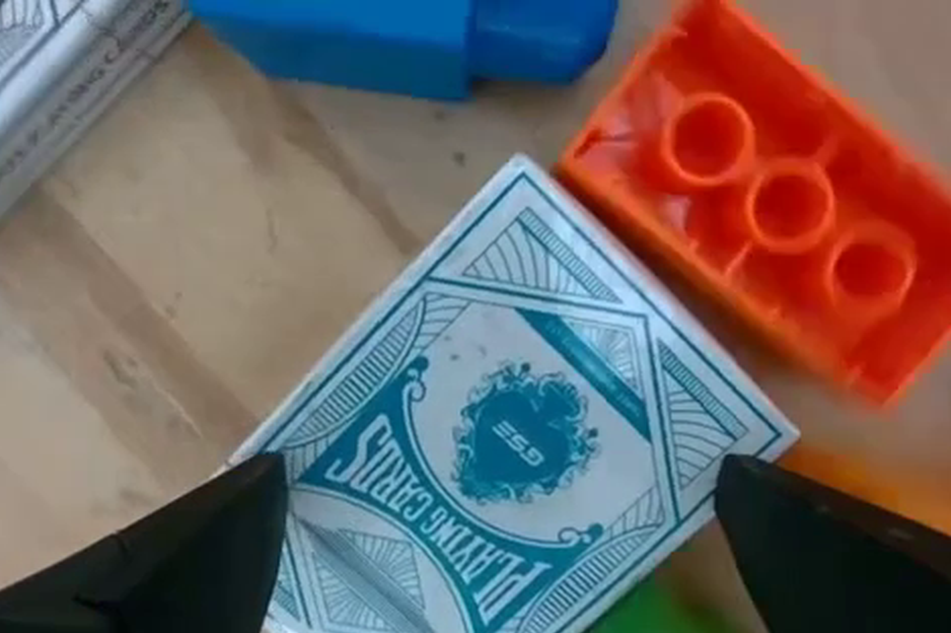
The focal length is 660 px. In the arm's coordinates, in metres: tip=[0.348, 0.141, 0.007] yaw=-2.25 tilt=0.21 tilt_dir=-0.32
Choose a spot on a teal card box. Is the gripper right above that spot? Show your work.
Teal card box: pixel (518, 457)
Going straight down, the gripper lands at: (512, 480)
Offset right in the image ≈ 0.001 m
Offset up in the image ≈ 0.005 m
Image right, in the arm's axes = (cos(yaw), sin(yaw)) = (cos(-2.25), sin(-2.25)) = (-0.628, -0.778)
Image up, in the arm's axes = (-sin(yaw), cos(yaw)) = (0.778, -0.628)
Move = offset right × image right + offset up × image up = 0.001 × (-0.628, -0.778) + 0.005 × (0.778, -0.628) = (0.003, -0.004) m
Goal = tip + move = (0.348, 0.141) + (0.003, -0.004) = (0.351, 0.137) m
Distance to move = √(0.003² + (-0.004)²) = 0.005 m
Lined up (within 0.02 m)? 0.005 < 0.02, so yes
